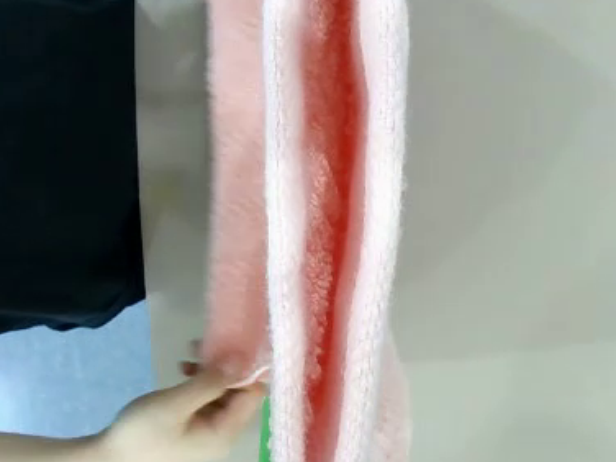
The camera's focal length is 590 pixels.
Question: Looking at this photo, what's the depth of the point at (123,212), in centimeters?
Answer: 57.6 cm

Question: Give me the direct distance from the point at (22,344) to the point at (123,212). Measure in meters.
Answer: 1.474 m

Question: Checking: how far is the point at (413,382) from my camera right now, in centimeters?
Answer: 51.2 cm

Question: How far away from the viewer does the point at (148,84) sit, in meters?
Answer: 0.574 m

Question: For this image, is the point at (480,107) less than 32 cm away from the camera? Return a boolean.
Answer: False

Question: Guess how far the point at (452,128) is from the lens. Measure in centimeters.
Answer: 48.9 cm

